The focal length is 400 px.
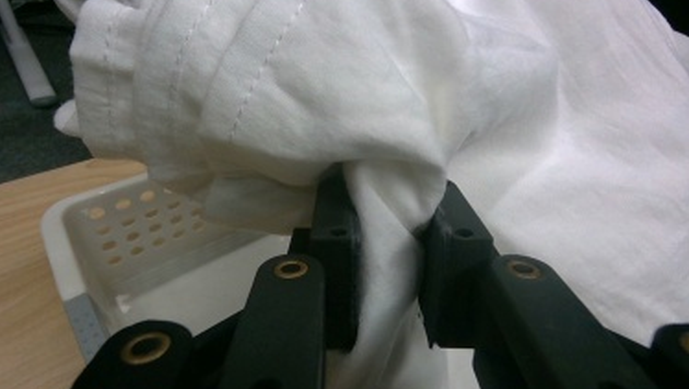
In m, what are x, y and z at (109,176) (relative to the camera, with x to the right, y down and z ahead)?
(-0.208, -0.016, 0.354)

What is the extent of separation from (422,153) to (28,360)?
0.29 m

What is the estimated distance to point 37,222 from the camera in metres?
0.31

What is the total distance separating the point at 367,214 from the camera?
0.283ft

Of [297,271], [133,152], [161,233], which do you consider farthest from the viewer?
[161,233]

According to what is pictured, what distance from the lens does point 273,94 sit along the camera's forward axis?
83 millimetres

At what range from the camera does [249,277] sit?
0.31 metres

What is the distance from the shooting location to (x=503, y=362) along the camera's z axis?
2.60 inches

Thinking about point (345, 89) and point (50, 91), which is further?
point (50, 91)

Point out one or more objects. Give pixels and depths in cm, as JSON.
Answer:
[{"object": "folded hem", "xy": [185, 67], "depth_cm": 8.6}, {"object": "white perforated basket", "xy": [129, 223], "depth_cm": 26.1}]

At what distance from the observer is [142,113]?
9.3cm

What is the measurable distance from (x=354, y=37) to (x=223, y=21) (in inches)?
1.12

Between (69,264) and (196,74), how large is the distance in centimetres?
17.3

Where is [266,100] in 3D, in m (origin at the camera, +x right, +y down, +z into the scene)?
(-0.016, -0.020, 0.083)

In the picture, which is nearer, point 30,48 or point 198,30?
point 198,30

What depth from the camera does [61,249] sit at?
0.687ft

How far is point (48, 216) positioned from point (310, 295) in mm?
223

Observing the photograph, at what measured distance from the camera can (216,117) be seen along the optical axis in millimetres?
85
